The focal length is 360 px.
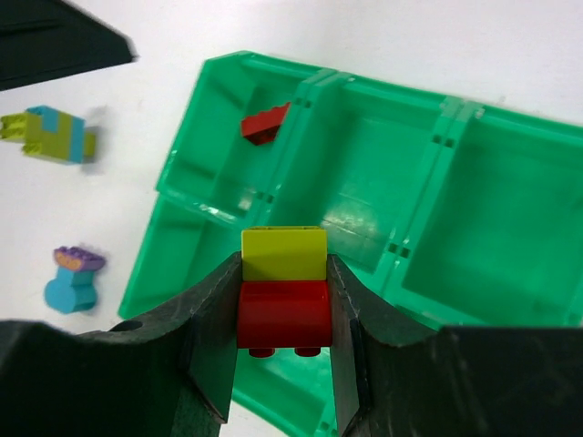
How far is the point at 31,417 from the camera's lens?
3.6cm

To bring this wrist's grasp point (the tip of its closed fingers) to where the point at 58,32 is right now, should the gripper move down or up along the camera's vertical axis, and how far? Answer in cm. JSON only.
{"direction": "up", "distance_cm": 10.9}

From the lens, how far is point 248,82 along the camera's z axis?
40.5 cm

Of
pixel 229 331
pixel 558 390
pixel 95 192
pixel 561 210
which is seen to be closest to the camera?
pixel 558 390

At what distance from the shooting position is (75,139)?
1.576 ft

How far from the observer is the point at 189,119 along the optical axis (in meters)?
0.353

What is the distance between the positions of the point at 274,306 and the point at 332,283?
21 mm

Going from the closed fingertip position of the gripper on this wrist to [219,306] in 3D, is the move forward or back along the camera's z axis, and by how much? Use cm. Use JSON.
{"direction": "back", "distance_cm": 5.2}

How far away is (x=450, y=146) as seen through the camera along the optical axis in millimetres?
267

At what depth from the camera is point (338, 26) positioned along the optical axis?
390mm

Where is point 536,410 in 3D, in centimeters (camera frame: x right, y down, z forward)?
(2.0, 1.6, 2.9)

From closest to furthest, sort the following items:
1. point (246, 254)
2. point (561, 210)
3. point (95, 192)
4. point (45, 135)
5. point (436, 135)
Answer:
point (246, 254) → point (436, 135) → point (561, 210) → point (45, 135) → point (95, 192)

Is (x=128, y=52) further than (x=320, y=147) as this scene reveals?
No

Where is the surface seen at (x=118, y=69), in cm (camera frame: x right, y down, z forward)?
(-25.7, -21.1, 50.6)

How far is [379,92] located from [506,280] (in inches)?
7.94

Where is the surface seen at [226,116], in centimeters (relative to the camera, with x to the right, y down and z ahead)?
(-8.0, -11.2, 39.3)

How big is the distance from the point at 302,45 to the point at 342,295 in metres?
0.375

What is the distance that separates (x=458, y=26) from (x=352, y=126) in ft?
0.451

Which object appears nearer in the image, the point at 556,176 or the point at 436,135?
the point at 436,135

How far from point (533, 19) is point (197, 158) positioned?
348 mm

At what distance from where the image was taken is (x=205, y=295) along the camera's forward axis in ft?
0.318

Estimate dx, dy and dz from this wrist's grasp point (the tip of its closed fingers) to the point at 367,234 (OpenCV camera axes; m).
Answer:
(0.074, -0.001, 0.205)

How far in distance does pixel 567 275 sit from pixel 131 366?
1.000 feet

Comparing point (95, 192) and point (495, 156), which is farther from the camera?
point (95, 192)

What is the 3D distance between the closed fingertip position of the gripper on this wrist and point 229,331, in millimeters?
46

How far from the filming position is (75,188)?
51.9 cm

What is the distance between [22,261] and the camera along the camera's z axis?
21.63 inches
